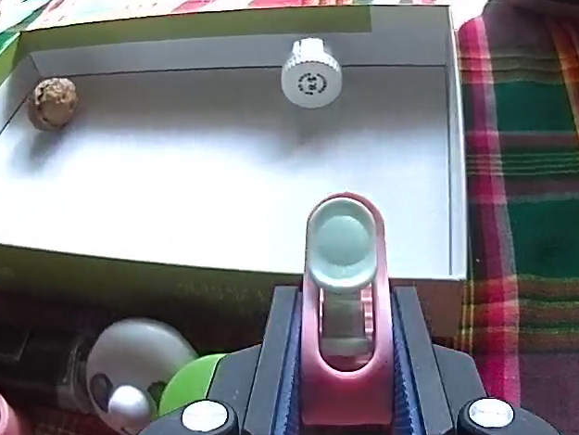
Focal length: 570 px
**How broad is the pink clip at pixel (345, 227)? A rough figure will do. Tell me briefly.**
The pink clip at pixel (345, 227): about 2 cm.

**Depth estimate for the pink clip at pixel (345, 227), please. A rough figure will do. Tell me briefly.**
About 12 cm from the camera.

